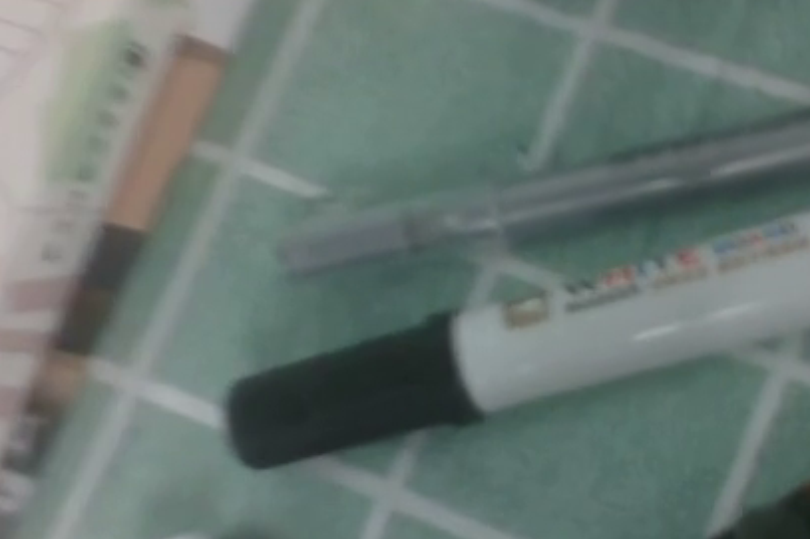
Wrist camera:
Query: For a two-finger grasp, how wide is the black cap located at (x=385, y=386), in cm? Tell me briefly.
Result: The width of the black cap located at (x=385, y=386) is 1.4 centimetres.
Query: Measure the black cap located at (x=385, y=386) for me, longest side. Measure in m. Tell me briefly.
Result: The actual length of the black cap located at (x=385, y=386) is close to 0.037 metres.
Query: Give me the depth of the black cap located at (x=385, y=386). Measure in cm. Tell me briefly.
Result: Along the camera's viewing axis, the black cap located at (x=385, y=386) is 17.5 centimetres out.
